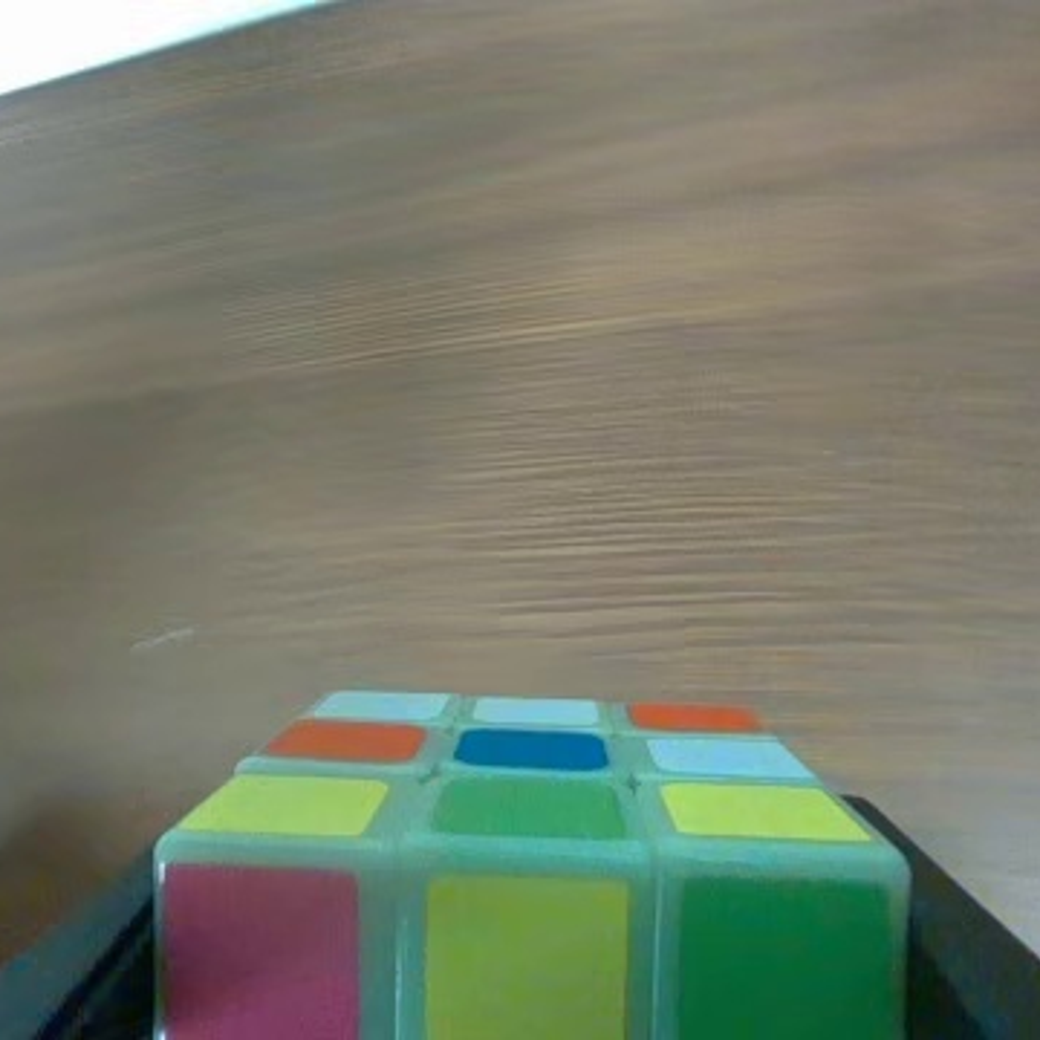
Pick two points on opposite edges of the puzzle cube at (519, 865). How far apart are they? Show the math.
Real span ≈ 5.6 cm
Endpoints: (154, 865), (905, 865)
Span in the image = 905 - 154 = 751 px
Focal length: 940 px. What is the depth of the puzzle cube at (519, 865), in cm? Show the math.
Depth = focal length * real span / span in the image = 940 * 5.6 / 751 = 7.0 cm
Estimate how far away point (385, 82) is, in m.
0.355
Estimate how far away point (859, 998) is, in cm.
6.6
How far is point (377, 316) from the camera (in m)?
0.343
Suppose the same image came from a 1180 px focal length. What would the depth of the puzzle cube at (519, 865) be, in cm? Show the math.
Depth = focal length * real span / span in the image = 1180 * 5.6 / 751 = 8.8 cm
